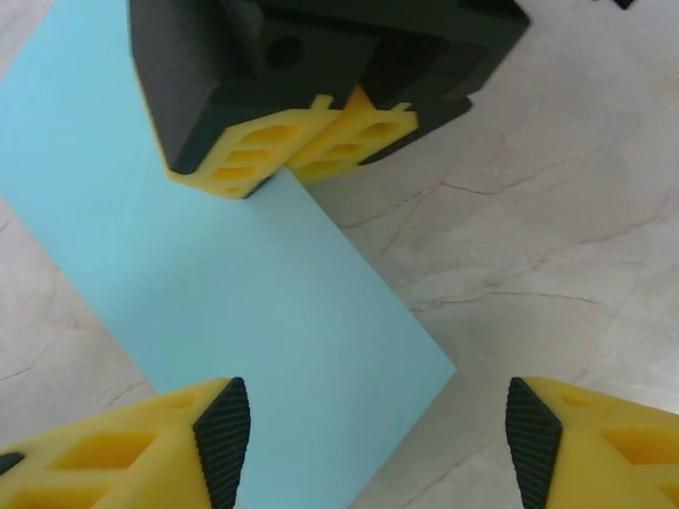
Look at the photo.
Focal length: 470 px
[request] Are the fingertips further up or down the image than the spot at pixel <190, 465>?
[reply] In the image, the fingertips appear further up.
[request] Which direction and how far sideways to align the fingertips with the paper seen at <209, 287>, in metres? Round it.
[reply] Should be 0.05 m left.
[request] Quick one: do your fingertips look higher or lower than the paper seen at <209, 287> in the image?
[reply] In the image, the fingertips appear lower than the paper seen at <209, 287>.
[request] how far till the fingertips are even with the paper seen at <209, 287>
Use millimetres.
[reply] 56 mm along the approach axis.
